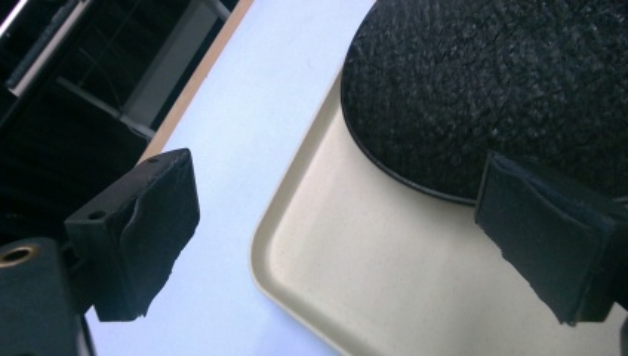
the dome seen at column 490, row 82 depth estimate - 7 in
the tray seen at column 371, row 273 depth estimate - 7 in
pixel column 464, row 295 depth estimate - 6 in
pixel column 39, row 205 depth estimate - 60 in
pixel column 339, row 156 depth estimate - 9 in
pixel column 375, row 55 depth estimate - 8 in
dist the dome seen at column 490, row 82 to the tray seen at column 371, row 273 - 5 in
